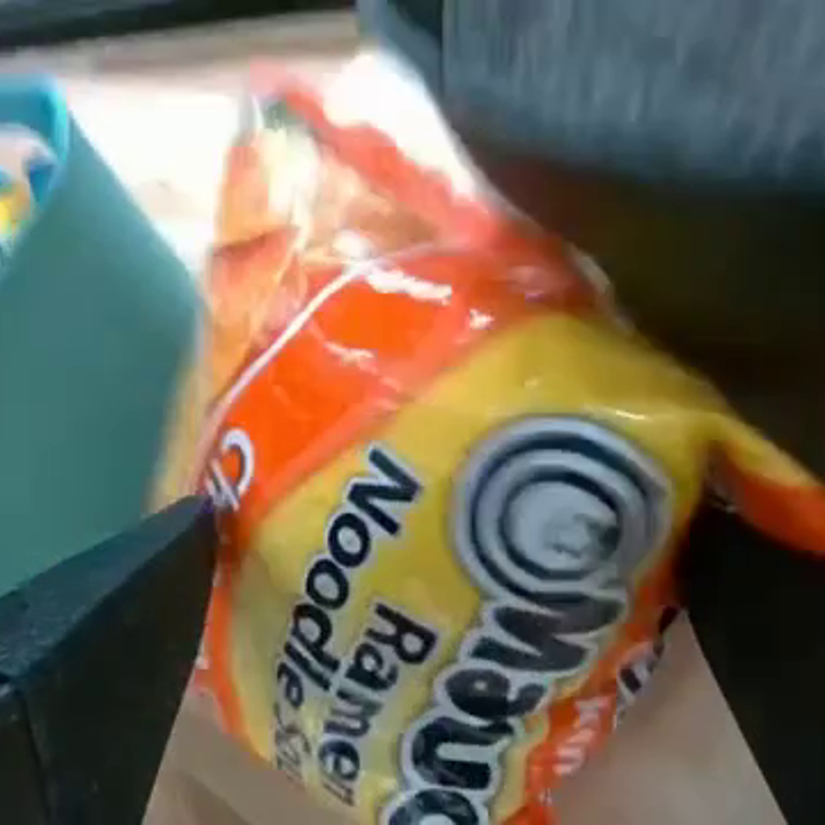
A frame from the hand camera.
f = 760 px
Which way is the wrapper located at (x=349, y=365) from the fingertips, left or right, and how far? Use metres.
0.016 m to the left
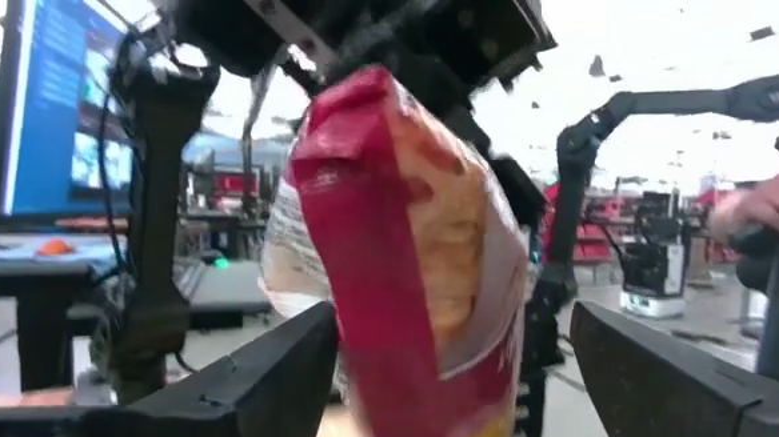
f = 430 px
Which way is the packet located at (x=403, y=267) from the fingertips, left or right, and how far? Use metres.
0.013 m to the left
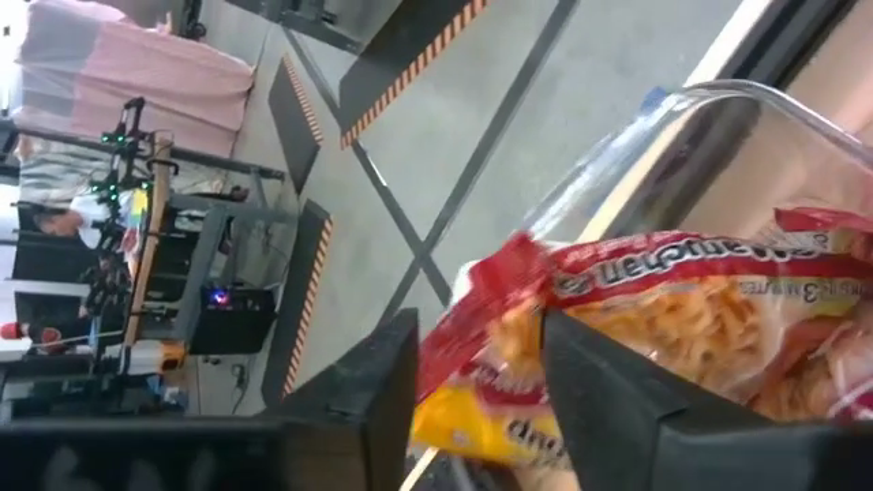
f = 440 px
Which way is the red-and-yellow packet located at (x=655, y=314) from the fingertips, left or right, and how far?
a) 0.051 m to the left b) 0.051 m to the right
b) 0.051 m to the right
